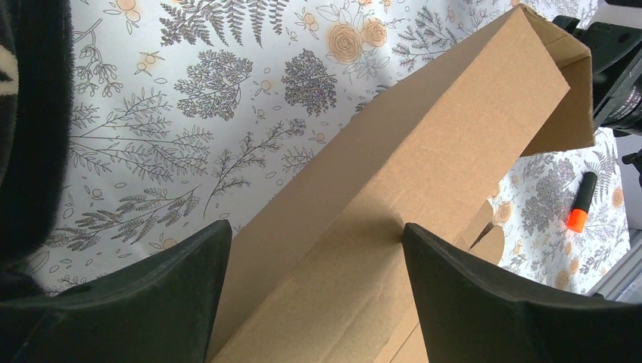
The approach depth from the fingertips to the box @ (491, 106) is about fifty-nine millimetres.
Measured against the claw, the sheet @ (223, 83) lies left.
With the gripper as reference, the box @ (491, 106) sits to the right.
